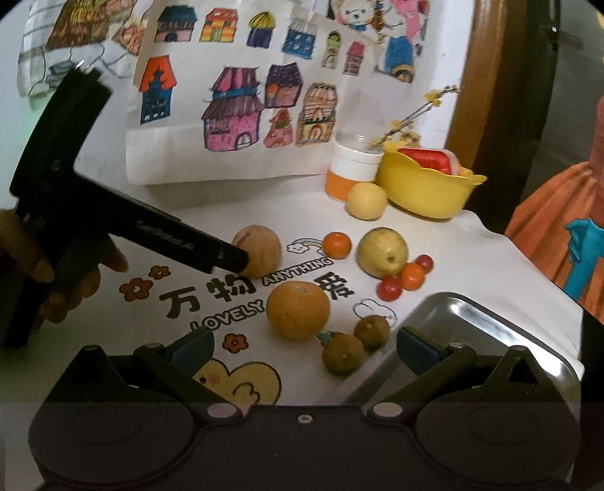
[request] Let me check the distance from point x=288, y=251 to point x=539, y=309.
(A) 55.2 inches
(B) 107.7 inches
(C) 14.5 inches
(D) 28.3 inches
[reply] (C)
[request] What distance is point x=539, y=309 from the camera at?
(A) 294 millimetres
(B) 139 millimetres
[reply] (A)
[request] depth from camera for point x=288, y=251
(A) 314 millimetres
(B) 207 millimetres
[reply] (A)
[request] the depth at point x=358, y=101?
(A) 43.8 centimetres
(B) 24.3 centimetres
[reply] (A)
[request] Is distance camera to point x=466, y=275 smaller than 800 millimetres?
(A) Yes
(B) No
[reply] (A)
